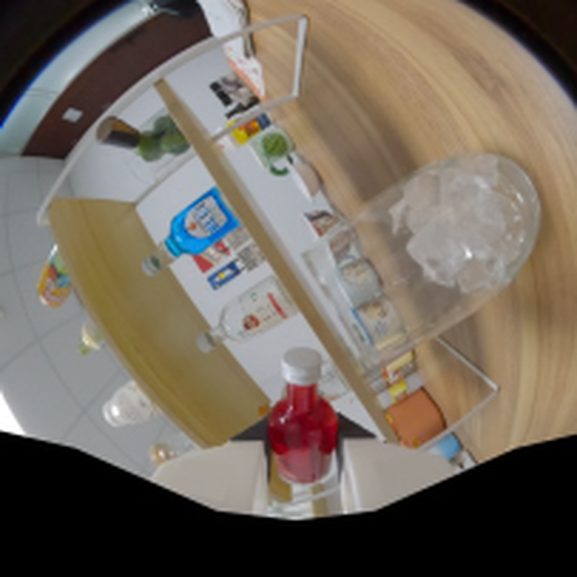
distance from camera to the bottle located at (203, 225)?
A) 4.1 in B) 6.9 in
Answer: B
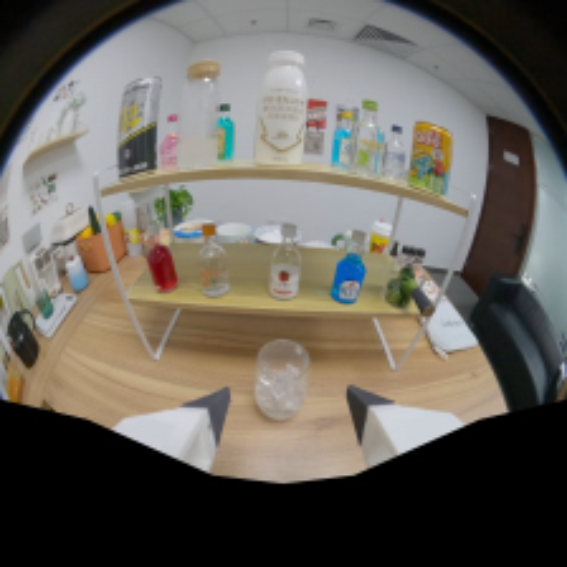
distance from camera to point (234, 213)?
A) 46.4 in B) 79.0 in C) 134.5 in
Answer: B
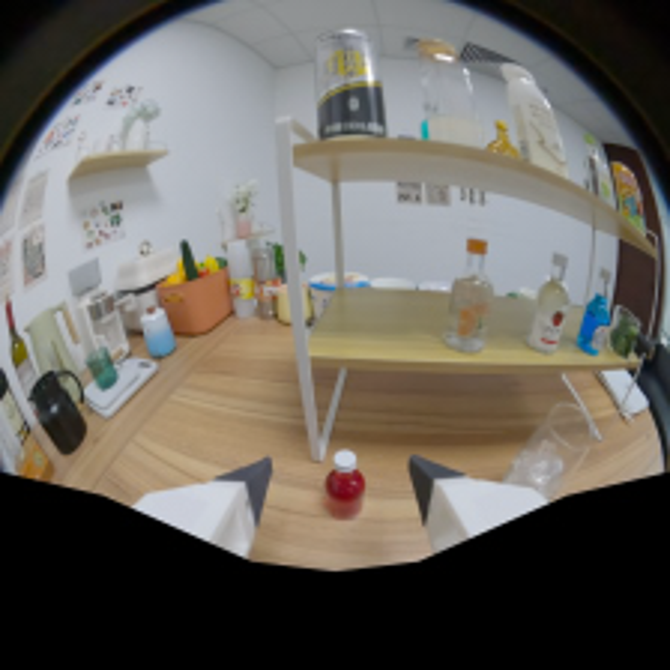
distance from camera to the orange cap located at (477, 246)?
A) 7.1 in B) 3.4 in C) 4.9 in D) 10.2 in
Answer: A
